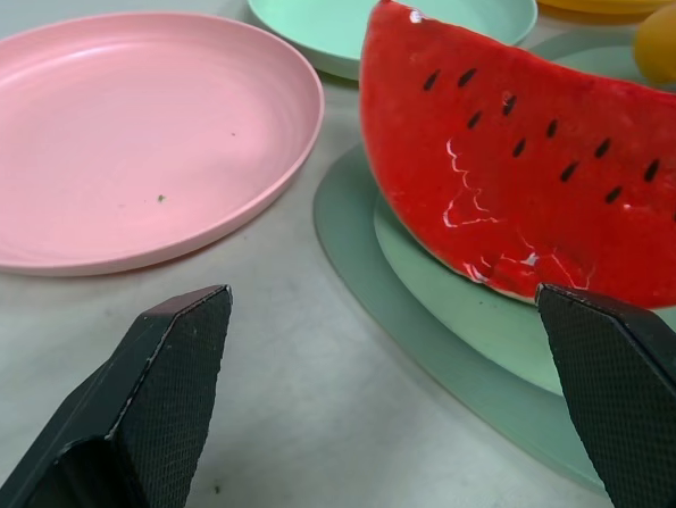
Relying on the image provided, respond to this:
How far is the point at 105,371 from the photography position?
66 millimetres

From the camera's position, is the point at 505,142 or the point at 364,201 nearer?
the point at 505,142

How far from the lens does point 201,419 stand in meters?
0.083

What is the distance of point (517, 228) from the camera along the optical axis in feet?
0.508

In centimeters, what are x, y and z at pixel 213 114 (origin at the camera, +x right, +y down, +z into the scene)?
(-6.8, -7.6, 24.5)

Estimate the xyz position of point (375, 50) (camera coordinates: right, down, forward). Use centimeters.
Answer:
(1.4, -7.5, 16.6)

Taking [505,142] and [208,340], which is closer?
[208,340]

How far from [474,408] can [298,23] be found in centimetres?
27.0

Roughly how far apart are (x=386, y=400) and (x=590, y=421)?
8.0cm

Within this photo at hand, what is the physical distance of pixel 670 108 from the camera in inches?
4.77

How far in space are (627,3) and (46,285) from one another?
401 millimetres

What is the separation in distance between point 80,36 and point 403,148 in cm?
21.4

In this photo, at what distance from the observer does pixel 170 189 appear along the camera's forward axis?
0.210 meters

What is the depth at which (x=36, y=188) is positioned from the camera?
208 mm

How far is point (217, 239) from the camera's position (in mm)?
188

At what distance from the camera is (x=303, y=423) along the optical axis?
147mm

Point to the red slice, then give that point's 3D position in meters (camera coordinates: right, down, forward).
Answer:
[526, 169], at (0.062, -0.028, 0.147)
